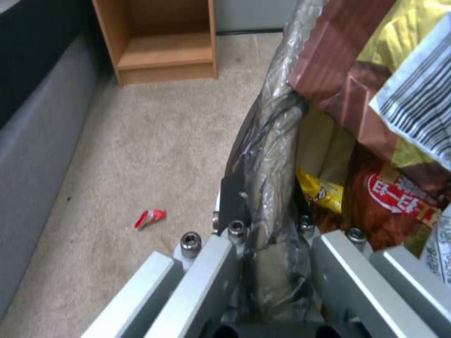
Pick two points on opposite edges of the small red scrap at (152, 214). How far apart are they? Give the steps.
Physical size ≈ 7.3 cm
Opposite edges: (135, 223), (163, 210)
Size in the image = √((163 − 135)² + (223 − 210)²) = 31 px
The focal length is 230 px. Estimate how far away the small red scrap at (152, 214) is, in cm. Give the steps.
Distance from the camera = focal length × physical size ÷ size in the image = 230 × 7.3 ÷ 31 = 54.2 cm
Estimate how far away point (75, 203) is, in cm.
61.6
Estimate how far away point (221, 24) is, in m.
1.115
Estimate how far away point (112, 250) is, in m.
0.544
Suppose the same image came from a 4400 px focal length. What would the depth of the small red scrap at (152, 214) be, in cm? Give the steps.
Distance from the camera = focal length × physical size ÷ size in the image = 4400 × 7.3 ÷ 31 = 1036.1 cm
